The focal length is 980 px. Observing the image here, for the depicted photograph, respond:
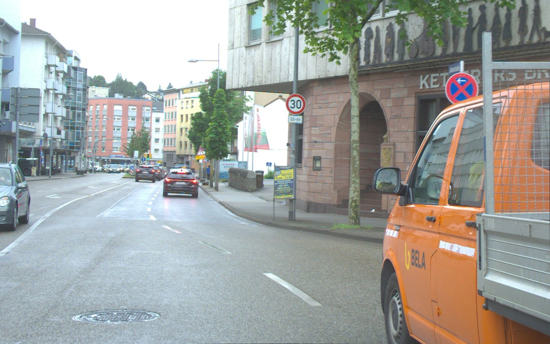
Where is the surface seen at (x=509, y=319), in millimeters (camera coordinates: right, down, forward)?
(1151, 729, 4777)

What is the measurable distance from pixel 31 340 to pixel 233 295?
3.10 m

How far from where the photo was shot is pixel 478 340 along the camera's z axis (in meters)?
5.27

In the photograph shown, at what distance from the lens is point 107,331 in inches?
339

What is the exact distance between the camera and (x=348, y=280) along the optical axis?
1219 centimetres

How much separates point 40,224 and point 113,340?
14721 mm

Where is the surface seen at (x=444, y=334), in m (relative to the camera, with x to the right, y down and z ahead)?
(1.06, 1.02, 6.07)

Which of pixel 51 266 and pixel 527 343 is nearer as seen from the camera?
pixel 527 343

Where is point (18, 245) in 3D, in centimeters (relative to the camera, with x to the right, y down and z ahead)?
(-433, 130, 1672)

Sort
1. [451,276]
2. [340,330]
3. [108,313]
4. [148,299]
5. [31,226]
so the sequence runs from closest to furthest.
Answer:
[451,276], [340,330], [108,313], [148,299], [31,226]

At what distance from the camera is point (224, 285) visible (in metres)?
11.8

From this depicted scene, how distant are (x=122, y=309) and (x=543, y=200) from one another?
5.78 m

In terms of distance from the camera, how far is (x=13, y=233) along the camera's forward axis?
64.9ft

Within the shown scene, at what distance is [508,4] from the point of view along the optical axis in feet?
75.0

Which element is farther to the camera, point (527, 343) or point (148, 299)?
point (148, 299)

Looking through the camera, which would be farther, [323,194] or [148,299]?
[323,194]

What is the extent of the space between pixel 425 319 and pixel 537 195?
2039 mm

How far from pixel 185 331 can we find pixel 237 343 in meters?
0.70

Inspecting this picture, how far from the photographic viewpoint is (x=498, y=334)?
4937 millimetres

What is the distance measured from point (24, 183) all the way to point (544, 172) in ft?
60.2

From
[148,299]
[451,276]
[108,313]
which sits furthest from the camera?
[148,299]

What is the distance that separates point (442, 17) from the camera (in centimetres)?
2197

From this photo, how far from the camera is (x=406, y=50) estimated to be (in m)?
28.4
